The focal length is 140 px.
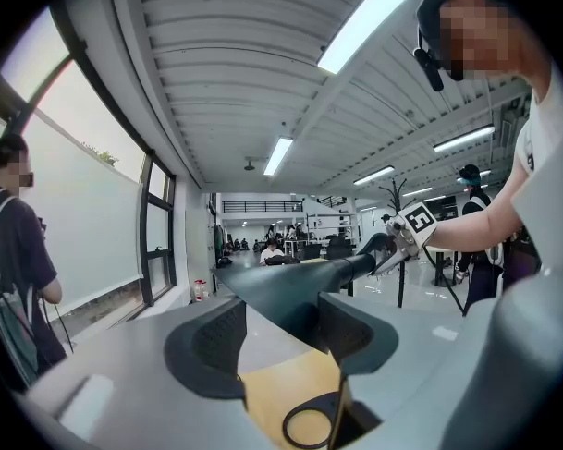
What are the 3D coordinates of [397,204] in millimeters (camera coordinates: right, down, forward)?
(1197, -211, 1189)

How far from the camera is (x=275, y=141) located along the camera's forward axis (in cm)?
227.2

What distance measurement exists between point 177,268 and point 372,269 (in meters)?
2.982

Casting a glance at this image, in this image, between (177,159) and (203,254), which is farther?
(203,254)

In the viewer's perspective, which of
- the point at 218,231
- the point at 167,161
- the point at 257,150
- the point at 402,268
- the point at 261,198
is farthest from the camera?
the point at 261,198

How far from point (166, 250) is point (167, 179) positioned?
141.0cm

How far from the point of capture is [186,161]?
214.7cm

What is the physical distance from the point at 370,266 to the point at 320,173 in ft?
12.458

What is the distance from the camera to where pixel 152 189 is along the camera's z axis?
1746 millimetres

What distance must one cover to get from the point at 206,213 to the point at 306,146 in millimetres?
2311

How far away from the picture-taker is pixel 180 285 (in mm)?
2168

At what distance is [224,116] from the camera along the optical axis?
61.76 inches

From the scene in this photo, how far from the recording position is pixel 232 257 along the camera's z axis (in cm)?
453.8

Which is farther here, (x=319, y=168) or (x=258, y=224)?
(x=258, y=224)

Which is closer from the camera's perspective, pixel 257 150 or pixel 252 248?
pixel 257 150

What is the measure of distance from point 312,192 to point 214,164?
293.1 cm

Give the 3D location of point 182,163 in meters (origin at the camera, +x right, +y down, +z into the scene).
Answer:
(-1.823, -1.150, 2.141)

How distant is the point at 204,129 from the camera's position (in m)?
1.742

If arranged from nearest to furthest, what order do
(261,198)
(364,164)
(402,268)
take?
(402,268)
(364,164)
(261,198)

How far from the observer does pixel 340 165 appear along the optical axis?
10.564ft

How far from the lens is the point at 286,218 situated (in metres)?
4.758

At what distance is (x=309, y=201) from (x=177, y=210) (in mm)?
3762

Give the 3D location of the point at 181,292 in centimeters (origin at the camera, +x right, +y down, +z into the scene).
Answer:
(-167.2, 113.3, 191.1)
